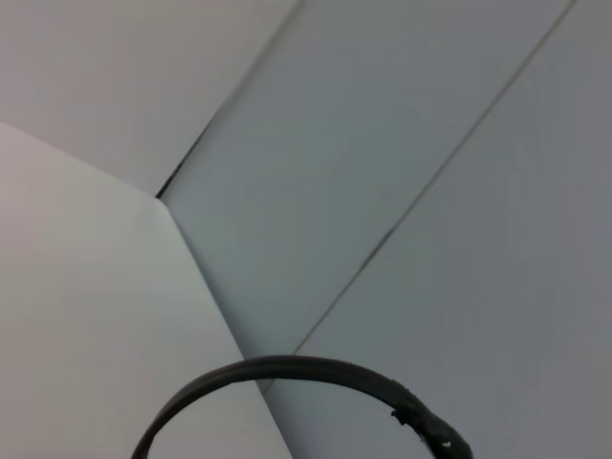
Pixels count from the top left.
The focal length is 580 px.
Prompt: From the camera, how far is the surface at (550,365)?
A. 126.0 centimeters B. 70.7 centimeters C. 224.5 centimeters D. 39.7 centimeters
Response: D

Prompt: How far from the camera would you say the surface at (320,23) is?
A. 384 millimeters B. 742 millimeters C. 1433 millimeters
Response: B

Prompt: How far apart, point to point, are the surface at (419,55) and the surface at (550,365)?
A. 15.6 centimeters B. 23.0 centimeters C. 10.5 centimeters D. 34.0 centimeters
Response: D

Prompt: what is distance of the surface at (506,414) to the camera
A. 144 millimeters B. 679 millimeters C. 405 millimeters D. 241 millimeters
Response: C

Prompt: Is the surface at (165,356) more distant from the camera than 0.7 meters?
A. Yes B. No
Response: B

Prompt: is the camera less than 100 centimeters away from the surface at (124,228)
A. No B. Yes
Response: B

